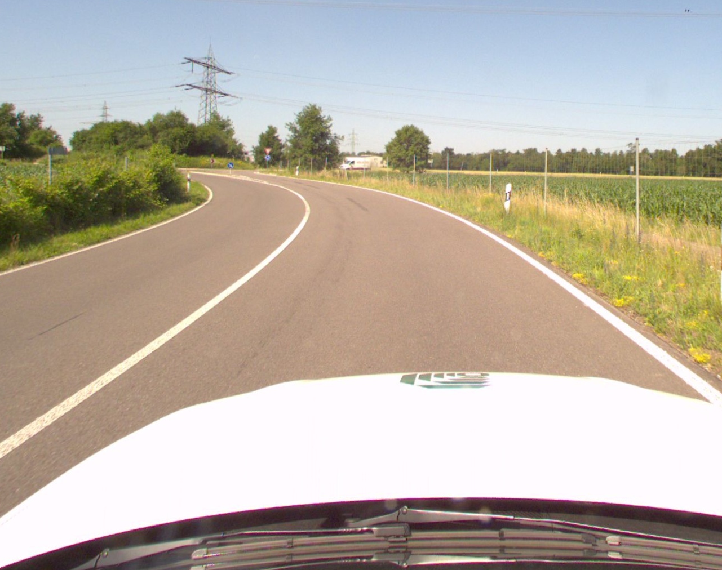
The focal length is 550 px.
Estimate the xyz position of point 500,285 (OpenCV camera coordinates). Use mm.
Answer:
(1791, 14, 6913)

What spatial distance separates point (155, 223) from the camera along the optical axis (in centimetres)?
1751

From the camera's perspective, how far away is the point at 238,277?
27.7ft

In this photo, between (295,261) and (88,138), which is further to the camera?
(88,138)

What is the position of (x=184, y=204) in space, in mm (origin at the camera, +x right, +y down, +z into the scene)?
(-7423, -3538, 24562)

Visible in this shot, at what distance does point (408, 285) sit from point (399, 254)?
2523mm

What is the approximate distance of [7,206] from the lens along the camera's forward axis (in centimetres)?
1273

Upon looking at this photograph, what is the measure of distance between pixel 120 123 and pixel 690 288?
77.4 meters

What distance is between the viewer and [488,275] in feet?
25.0

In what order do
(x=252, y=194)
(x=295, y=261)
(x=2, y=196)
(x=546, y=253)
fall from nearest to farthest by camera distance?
(x=546, y=253) < (x=295, y=261) < (x=2, y=196) < (x=252, y=194)

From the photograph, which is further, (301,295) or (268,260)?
(268,260)

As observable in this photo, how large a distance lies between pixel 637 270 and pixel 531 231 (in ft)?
10.3

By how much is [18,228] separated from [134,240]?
220cm

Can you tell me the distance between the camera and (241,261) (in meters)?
9.76

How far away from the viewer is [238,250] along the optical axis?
1108cm

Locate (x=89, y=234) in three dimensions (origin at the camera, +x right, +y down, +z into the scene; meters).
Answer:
(-6.46, -1.32, 14.36)

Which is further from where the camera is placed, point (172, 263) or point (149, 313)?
point (172, 263)

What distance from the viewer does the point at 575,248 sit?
28.2ft

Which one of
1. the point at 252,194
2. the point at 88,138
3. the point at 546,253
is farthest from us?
the point at 88,138

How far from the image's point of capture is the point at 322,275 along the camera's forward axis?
816cm

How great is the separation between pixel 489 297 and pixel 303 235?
729 centimetres

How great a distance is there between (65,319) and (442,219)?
33.2 ft

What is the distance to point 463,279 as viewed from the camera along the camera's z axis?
7.55 meters
